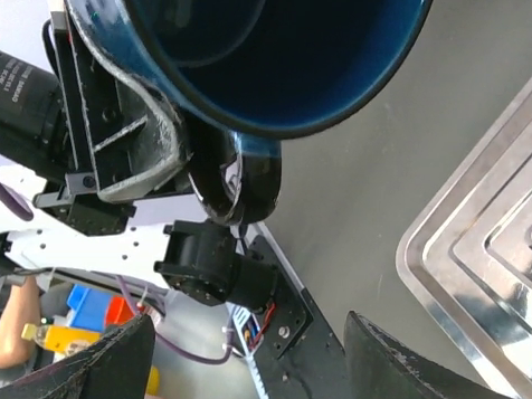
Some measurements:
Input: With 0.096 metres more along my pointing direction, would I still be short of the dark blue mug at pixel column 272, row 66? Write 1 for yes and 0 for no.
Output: 0
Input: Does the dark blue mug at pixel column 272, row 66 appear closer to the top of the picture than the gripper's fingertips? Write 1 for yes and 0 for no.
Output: 1
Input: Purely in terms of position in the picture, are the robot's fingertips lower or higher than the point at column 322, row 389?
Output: higher
